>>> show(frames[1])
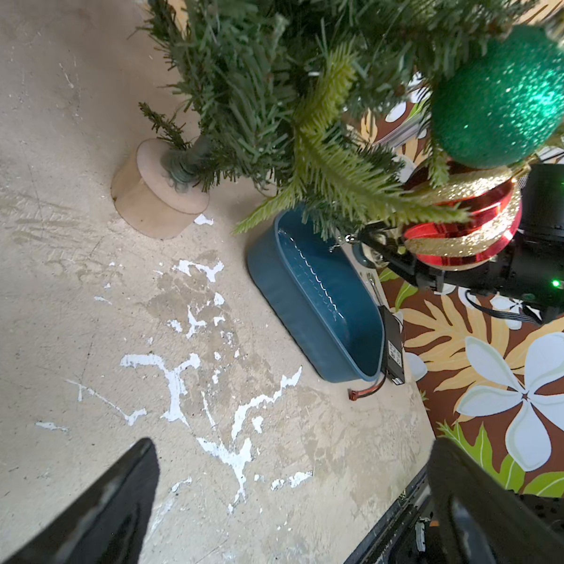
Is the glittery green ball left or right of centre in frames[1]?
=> right
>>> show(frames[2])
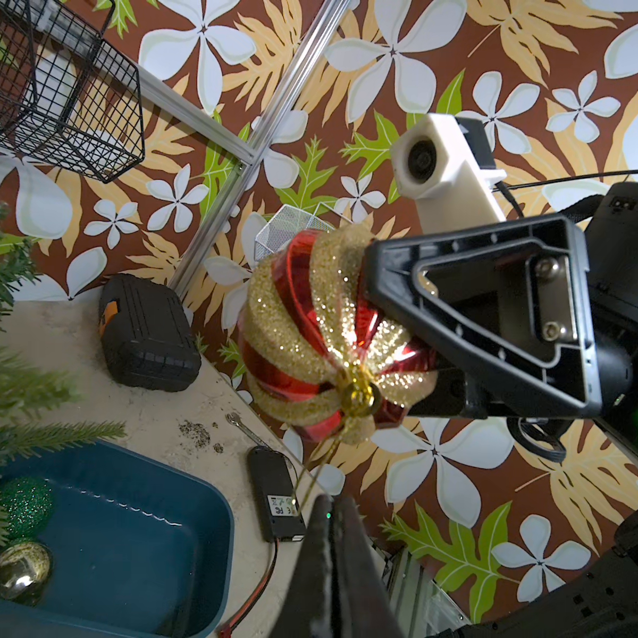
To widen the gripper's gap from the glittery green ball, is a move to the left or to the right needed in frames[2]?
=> right
